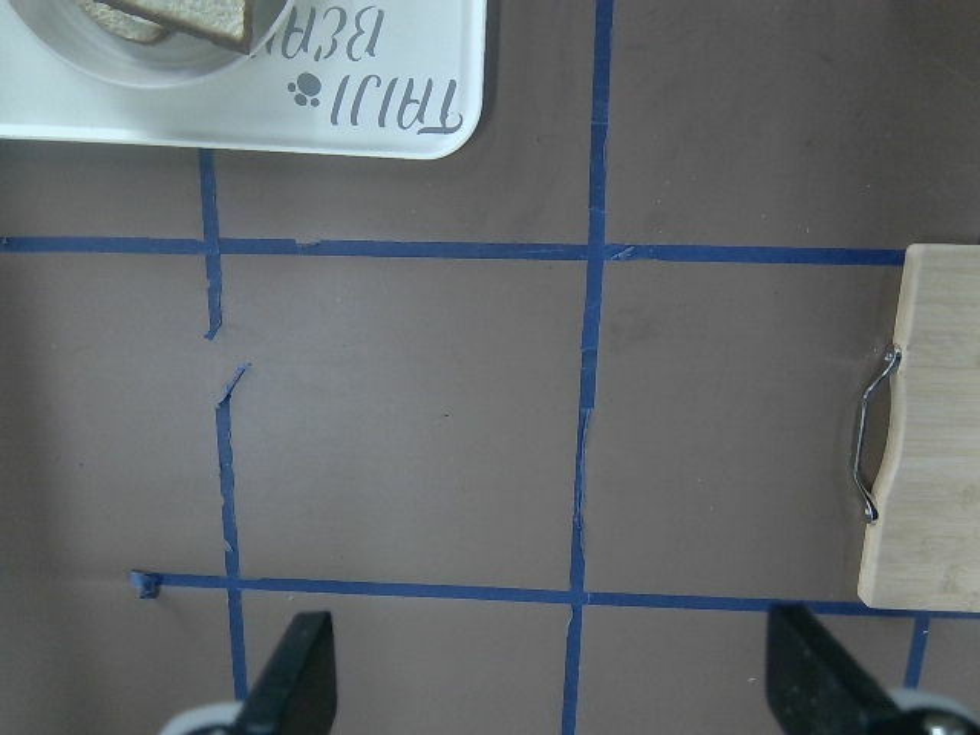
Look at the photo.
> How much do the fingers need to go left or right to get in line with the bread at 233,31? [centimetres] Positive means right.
-15.1
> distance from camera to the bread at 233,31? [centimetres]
37.9
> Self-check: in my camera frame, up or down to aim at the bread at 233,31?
up
